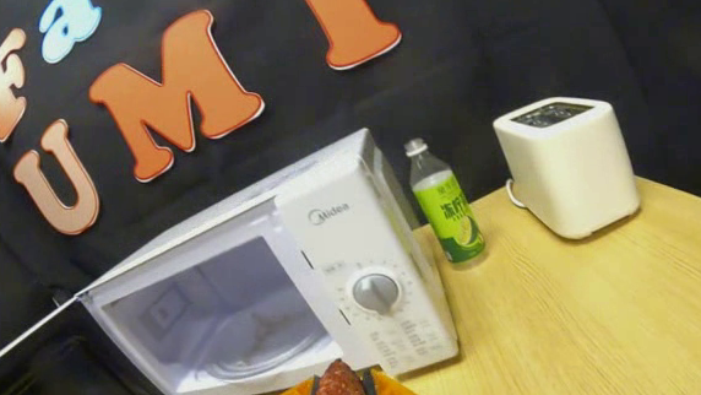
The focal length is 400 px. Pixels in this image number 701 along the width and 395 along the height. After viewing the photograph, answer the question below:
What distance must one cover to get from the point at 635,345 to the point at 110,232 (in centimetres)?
98.4

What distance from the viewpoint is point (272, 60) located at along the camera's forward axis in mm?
689

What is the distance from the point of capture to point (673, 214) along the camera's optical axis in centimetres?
35.5

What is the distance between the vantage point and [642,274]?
0.310 m

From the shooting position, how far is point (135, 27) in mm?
667

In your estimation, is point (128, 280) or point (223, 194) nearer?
point (128, 280)

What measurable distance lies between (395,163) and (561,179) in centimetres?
37.9

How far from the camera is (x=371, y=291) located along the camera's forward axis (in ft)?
1.054

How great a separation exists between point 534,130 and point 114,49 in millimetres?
821

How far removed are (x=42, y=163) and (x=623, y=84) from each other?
1.371 metres

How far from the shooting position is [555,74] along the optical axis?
0.667 meters

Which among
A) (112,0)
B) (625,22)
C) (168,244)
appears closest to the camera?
(168,244)

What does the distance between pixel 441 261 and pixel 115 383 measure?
502mm

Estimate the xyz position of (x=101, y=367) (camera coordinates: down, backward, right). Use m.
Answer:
(0.242, -0.374, -0.313)

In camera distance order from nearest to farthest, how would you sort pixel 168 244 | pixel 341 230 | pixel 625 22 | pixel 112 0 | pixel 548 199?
pixel 341 230
pixel 168 244
pixel 548 199
pixel 625 22
pixel 112 0

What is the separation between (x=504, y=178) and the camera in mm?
736

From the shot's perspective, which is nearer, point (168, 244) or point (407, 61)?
point (168, 244)

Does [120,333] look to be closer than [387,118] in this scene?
Yes

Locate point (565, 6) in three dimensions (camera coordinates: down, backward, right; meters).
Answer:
(-0.441, -0.620, 0.442)

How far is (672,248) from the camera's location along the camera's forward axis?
0.311 metres

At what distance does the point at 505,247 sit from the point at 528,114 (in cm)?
22.0

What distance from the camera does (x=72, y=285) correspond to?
85.2cm

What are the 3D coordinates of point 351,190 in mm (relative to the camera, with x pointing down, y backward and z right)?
(-6, -301, 1)
